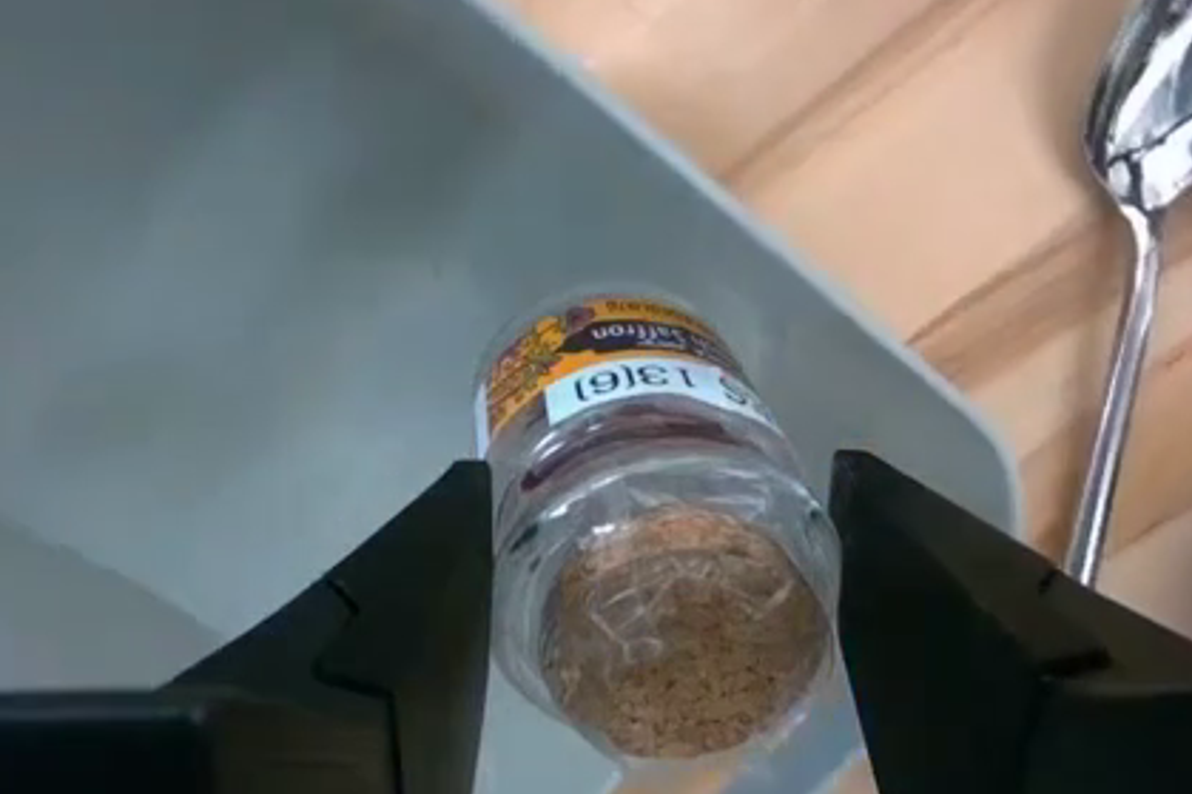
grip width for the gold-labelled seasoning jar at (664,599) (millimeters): 33
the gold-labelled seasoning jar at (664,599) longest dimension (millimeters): 57
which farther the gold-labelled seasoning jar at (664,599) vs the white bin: white bin
